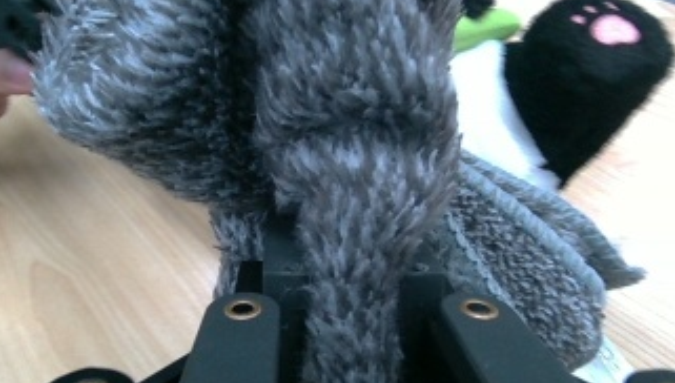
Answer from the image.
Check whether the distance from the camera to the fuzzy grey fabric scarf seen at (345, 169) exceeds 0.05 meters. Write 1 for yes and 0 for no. 1
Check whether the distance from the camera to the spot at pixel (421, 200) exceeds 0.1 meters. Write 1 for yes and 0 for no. 0
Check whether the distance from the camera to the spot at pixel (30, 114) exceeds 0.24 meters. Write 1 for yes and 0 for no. 1
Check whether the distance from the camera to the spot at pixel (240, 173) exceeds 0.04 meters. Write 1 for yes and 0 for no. 1
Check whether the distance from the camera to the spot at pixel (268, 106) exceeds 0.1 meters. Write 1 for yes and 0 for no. 0
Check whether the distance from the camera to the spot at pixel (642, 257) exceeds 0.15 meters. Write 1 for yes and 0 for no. 1
